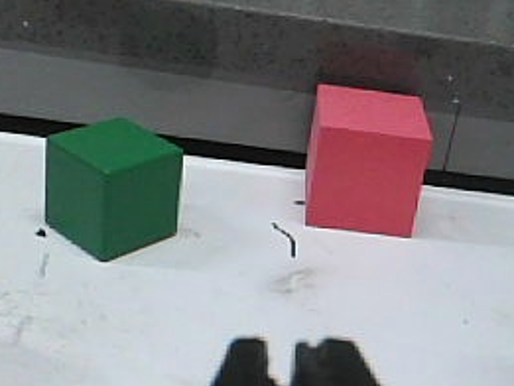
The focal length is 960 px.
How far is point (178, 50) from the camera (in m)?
0.56
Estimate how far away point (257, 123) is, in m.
0.58
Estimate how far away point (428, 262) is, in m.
0.51
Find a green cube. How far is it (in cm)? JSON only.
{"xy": [115, 178], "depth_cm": 44.6}
